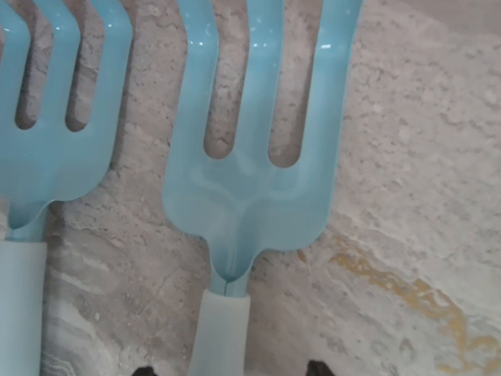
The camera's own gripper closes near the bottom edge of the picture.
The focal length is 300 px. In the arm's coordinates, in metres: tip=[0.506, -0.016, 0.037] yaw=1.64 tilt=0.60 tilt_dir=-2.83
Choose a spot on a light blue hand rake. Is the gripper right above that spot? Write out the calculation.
Light blue hand rake: pixel (254, 206)
Spot straight below the gripper: (241, 348)
Error right in the picture ≈ 0.007 m
Error up in the picture ≈ 0.051 m
Picture right, in the arm's axes = (cos(yaw), sin(yaw)) = (cos(1.64), sin(1.64)) = (-0.069, 0.998)
Picture up, in the arm's axes = (-sin(yaw), cos(yaw)) = (-0.998, -0.069)
Move = error right × picture right + error up × picture up = 0.007 × (-0.069, 0.998) + 0.051 × (-0.998, -0.069) = (-0.051, 0.003) m
New position = tip + move = (0.506, -0.016) + (-0.051, 0.003) = (0.455, -0.013) m
Length of the move = √((-0.051)² + 0.003²) = 0.051 m
Lined up (within 0.02 m)? 0.051 ≥ 0.02, so no
